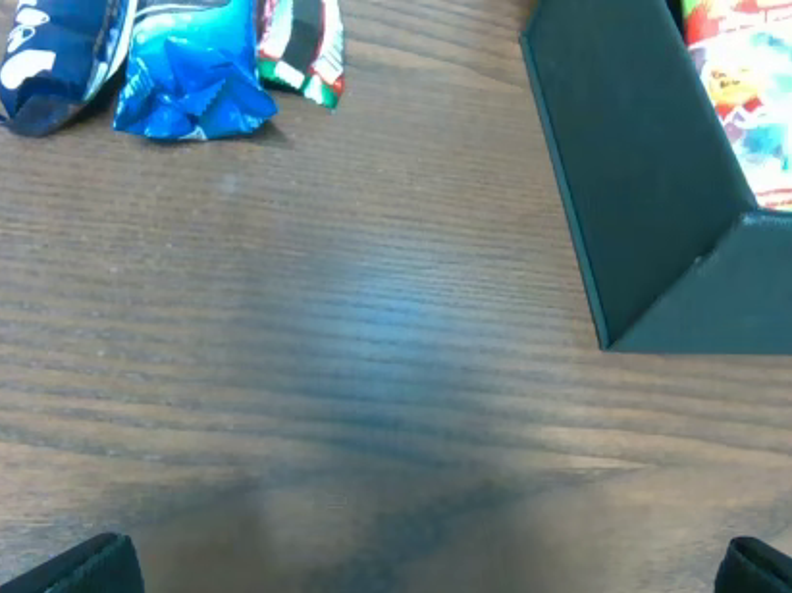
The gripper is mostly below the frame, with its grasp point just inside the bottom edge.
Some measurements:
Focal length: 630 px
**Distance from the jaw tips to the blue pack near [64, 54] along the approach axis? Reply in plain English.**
Something like 0.155 m.

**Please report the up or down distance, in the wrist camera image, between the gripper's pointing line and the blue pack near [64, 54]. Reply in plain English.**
I'd say 0.069 m up.

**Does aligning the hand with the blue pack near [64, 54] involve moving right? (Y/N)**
N.

